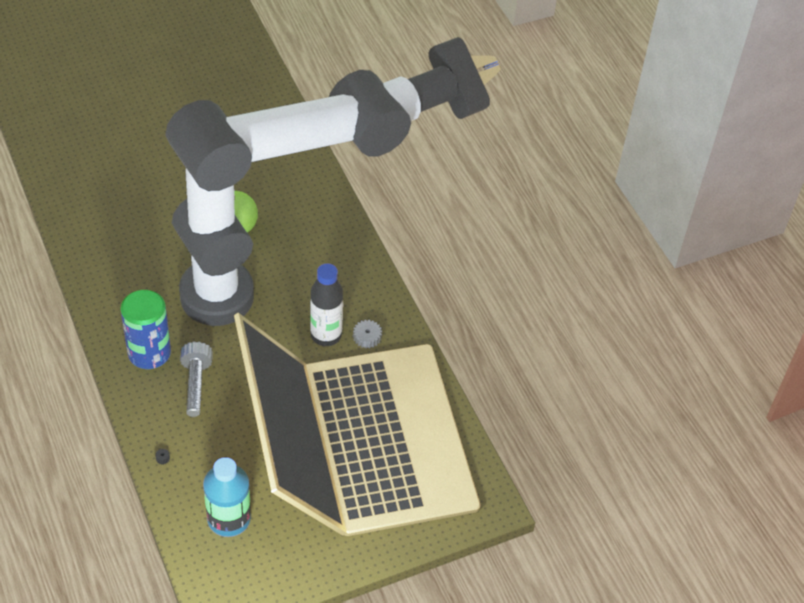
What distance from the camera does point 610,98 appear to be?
4.06 meters

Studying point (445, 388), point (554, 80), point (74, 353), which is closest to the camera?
point (445, 388)

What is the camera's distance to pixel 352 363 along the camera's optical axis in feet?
7.60

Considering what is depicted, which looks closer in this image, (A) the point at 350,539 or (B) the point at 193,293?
(A) the point at 350,539

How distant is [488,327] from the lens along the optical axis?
3565 mm

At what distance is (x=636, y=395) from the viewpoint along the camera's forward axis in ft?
11.37

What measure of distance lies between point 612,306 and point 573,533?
2.105 ft

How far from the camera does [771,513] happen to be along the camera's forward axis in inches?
129.54

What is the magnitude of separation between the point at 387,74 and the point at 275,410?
210.8cm

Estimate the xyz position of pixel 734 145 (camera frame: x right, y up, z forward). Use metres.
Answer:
(0.752, 0.354, 3.389)

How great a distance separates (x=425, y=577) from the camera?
315.3cm

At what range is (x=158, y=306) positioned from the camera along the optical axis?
222.7cm

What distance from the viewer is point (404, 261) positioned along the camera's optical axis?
3675mm

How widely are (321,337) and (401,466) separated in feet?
0.84

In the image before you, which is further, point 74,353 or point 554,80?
point 554,80

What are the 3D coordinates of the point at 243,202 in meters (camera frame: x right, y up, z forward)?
(-0.258, 0.161, 2.435)

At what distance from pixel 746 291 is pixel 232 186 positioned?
6.102 feet
